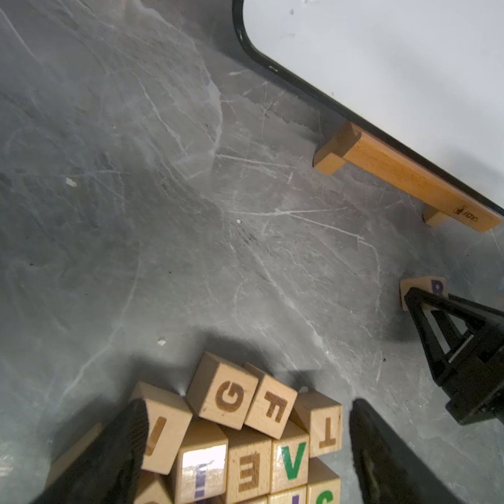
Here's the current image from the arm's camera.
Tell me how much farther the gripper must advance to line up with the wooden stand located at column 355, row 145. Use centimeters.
About 14.2 cm.
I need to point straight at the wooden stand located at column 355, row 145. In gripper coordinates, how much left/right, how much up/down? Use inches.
2.7 in right, 2.5 in up.
